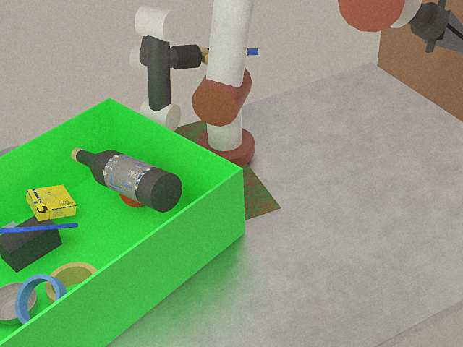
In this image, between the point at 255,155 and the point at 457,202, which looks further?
the point at 255,155

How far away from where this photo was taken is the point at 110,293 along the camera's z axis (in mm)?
1065

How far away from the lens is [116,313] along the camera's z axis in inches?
43.32

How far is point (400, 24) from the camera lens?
1085mm

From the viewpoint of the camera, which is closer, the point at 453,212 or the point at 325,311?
the point at 325,311

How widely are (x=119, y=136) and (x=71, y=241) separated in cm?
28.5

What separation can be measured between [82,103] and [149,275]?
2471mm

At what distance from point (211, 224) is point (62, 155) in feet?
1.308

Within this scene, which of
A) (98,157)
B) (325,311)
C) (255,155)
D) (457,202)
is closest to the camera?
(325,311)

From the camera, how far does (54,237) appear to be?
4.226 feet

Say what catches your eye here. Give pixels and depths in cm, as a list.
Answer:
- bottle (132,178): 119.7 cm
- phone (37,228): 113.5 cm

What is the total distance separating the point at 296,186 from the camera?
56.38 inches

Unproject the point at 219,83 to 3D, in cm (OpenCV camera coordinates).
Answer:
(-2.5, -19.2, 136.2)

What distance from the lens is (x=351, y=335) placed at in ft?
3.664

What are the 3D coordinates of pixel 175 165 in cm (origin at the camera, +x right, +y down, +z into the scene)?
(-12.1, -1.6, 137.1)

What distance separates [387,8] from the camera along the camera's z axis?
1.024 meters

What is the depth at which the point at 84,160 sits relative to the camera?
4.392 feet

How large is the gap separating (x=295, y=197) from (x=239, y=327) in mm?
367
